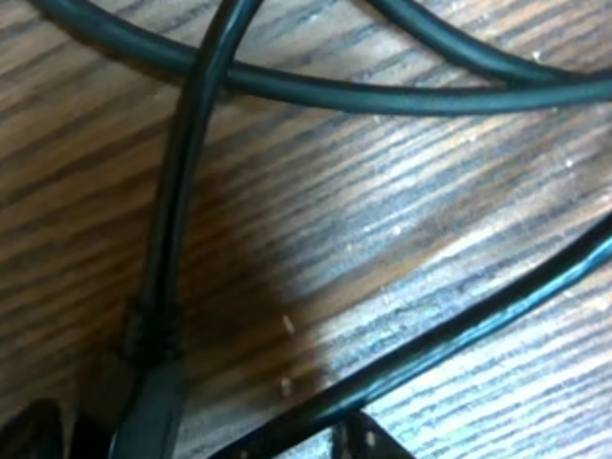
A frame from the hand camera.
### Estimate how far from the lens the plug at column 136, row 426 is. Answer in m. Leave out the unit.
0.088

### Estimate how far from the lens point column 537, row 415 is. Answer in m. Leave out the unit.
0.112

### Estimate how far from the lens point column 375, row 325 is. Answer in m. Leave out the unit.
0.103

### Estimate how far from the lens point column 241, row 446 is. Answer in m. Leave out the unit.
0.096

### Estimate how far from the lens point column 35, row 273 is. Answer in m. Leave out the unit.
0.092

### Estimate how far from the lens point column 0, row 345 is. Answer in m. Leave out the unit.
0.094

